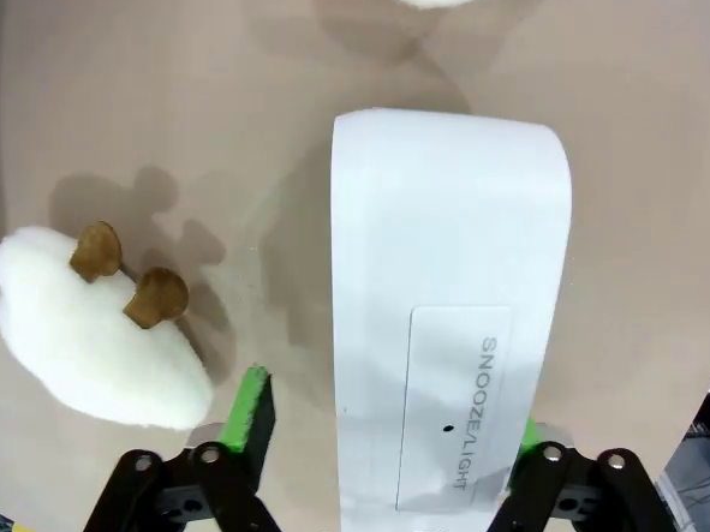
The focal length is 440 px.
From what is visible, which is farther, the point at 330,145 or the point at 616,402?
the point at 616,402

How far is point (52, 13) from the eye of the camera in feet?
0.411

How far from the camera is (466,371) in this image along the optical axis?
9.0 cm

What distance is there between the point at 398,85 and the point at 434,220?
0.076 metres

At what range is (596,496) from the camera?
8.3cm

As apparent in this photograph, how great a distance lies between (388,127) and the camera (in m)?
0.080

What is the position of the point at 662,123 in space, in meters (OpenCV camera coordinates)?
(0.118, -0.056, 0.132)

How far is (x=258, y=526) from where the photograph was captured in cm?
7.5

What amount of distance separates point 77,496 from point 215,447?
246mm

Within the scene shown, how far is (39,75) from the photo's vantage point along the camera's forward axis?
13.5cm

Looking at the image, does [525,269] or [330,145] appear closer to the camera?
[525,269]

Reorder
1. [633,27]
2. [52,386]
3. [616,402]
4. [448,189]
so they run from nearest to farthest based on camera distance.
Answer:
[448,189], [633,27], [52,386], [616,402]

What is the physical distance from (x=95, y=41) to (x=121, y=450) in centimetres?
21.0

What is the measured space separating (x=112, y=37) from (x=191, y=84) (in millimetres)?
41

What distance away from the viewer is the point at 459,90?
0.135 meters

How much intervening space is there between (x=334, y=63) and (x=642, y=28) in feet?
0.382

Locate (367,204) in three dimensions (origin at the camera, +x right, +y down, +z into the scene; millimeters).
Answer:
(2, -11, 79)

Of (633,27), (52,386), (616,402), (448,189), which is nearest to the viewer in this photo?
(448,189)

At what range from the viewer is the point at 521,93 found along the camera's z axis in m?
0.134

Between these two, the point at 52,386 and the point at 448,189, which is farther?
the point at 52,386

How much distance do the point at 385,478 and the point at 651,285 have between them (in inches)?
5.52

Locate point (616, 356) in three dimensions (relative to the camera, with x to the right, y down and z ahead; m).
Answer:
(0.119, 0.040, 0.170)

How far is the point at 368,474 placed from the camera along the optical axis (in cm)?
9.9
